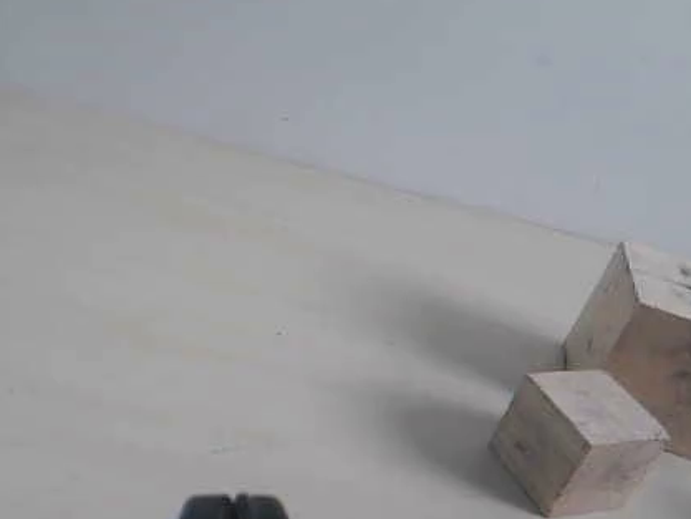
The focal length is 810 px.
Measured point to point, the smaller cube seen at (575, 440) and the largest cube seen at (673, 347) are 9 centimetres apart.
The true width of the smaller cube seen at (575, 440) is 7 centimetres.
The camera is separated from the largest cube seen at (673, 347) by 41 centimetres.
